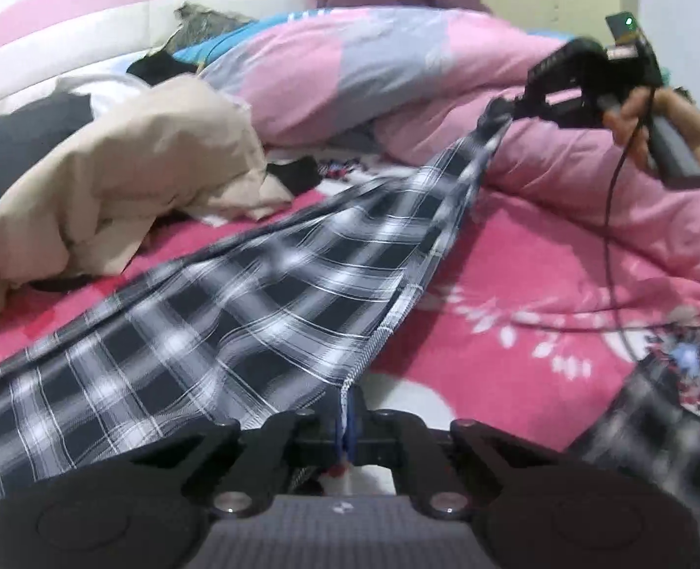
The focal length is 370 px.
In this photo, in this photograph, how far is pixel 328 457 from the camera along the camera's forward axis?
0.297 feet

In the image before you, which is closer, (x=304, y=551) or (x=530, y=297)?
(x=304, y=551)

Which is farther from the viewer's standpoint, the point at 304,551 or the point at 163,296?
the point at 163,296

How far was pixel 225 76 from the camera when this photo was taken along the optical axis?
519 millimetres

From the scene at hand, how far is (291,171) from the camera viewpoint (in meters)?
0.460

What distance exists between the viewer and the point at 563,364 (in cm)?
24.2

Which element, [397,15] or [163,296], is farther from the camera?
[397,15]

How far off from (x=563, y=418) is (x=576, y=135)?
354mm

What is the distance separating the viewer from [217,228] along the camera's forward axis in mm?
367

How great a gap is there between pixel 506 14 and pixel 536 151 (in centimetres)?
94.4

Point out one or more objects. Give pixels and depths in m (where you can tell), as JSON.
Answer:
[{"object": "pink floral bedsheet", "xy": [525, 287], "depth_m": 0.309}, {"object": "plaid shirt", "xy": [220, 327], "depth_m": 0.252}, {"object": "beige garment", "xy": [132, 179], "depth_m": 0.292}, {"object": "black cable", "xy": [607, 245]}]

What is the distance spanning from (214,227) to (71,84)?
0.317 m

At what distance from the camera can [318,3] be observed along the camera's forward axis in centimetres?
116.6

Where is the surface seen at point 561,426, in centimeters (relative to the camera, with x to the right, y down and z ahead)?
(14.3, 9.2, 20.1)

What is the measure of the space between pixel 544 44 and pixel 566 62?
23.2cm

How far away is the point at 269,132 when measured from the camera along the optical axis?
0.516m

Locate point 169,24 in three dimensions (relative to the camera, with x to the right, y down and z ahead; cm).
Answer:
(-60.5, -90.4, 89.1)

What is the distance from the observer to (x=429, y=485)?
0.061 metres
